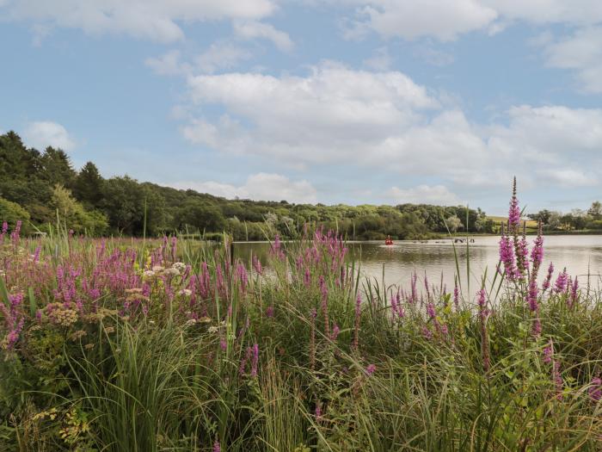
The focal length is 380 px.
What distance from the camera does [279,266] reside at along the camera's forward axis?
5.28m

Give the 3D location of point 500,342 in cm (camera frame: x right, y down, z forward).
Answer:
(187, 109, 356)

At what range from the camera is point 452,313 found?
4.25 metres

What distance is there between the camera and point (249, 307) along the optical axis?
407 cm

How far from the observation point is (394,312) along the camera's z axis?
4086mm

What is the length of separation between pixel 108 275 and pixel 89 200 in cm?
7449

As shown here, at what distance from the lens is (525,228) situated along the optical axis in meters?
3.72

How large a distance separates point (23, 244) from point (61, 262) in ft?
13.9

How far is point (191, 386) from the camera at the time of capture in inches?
115

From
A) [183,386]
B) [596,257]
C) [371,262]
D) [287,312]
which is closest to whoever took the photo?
[183,386]

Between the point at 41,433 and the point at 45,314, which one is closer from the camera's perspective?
the point at 41,433

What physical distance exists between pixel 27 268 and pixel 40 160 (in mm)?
83574

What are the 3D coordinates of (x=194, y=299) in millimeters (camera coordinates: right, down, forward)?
(-1198, 824, 4277)

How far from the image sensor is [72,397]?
2.90 metres

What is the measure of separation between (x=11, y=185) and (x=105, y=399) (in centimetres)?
6057

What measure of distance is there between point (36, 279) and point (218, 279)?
2063 mm

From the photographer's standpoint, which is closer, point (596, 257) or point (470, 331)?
point (470, 331)

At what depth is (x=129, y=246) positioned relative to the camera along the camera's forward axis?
618 centimetres

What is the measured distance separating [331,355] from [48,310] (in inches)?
98.5

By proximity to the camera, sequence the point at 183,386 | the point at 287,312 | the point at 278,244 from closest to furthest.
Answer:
1. the point at 183,386
2. the point at 287,312
3. the point at 278,244

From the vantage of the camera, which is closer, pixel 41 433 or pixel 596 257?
pixel 41 433

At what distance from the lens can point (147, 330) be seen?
10.3 feet

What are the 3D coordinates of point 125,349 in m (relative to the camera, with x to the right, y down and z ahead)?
(-1.29, 0.91, 2.79)
